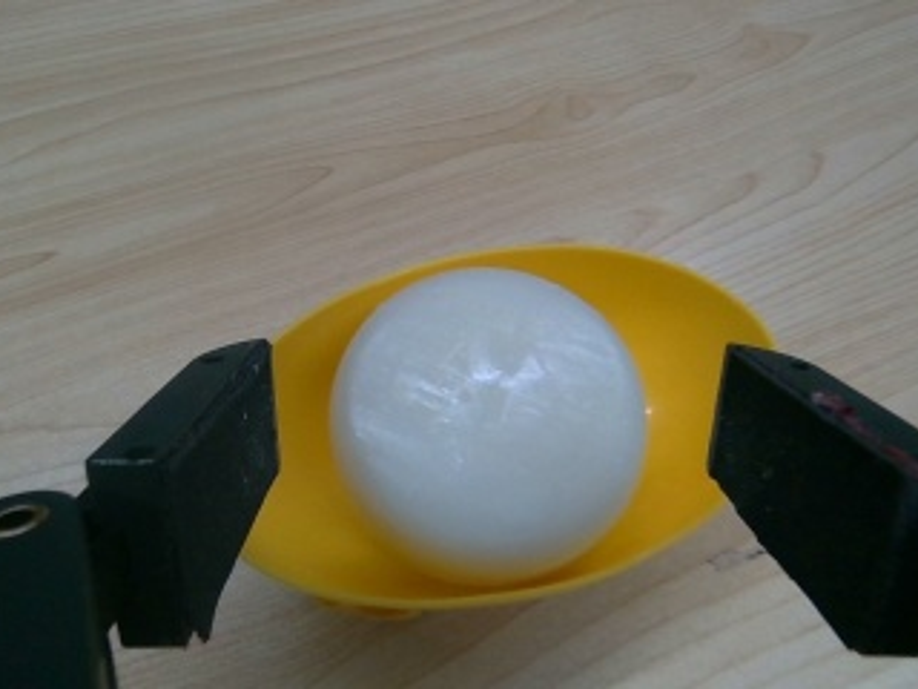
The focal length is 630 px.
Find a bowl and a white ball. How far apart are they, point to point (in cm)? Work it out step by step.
Bowl: at (675, 317), depth ≈ 15.4 cm
White ball: at (489, 394), depth ≈ 12.0 cm
Difference in the image plane ≈ 5.2 cm
Depth difference = 15.4 − 12.0 = 3.4 cm
Distance = √(difference in the image plane² + depth difference²) = √(5.2² + 3.4²) = 6.2 cm
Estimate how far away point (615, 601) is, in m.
0.166
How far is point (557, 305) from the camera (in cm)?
13.3
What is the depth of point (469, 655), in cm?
15.8
